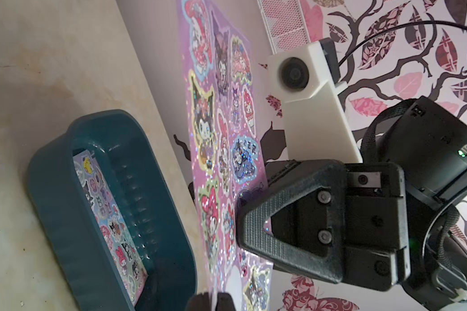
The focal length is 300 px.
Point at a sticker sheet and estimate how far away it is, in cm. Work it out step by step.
Pixel: (99, 196)
Edge pixels: (80, 152), (141, 292)
Size in pixels = √((141 − 80)² + (292 − 152)²) = 153 px
True size ≈ 18.2 cm
Depth = focal length × true size ÷ size in pixels = 300 × 18.2 ÷ 153 = 35.7 cm
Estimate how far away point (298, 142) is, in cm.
21.5
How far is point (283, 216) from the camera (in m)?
0.187
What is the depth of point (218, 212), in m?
0.110
